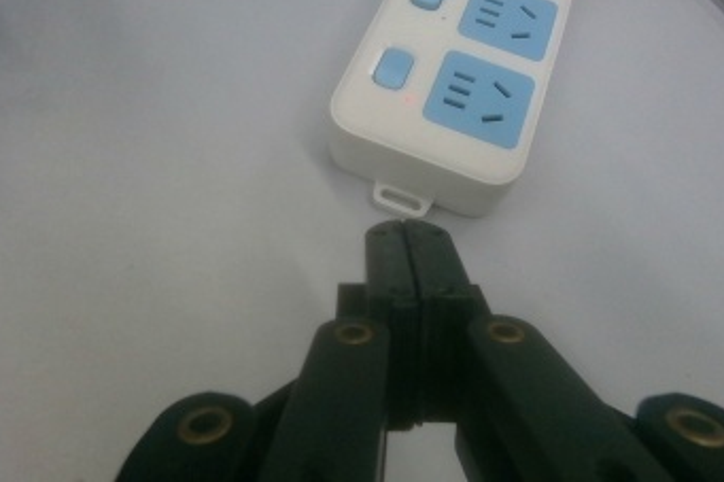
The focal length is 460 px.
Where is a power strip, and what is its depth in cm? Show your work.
Location: (442, 88)
Edge pixels: (355, 55), (541, 109)
Apparent size = √((541 − 355)² + (109 − 55)²) = 194 px
Physical size ≈ 7.0 cm
Distance = focal length × physical size / apparent size = 460 × 7.0 / 194 = 16.6 cm
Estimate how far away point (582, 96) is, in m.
0.21
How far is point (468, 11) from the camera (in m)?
0.18
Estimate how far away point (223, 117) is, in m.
0.19
